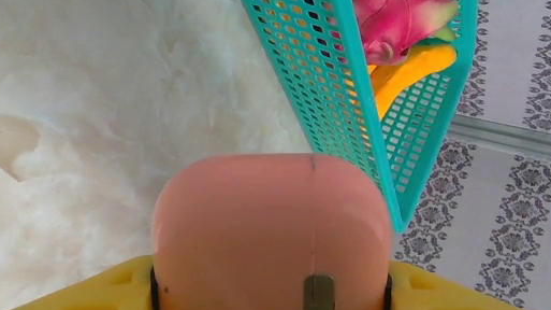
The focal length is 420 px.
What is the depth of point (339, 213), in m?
0.070
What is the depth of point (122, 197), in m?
0.258
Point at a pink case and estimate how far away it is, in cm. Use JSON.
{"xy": [245, 225], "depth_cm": 7.0}
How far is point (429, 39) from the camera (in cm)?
46.4
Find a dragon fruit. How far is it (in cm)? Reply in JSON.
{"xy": [400, 10], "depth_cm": 31.2}
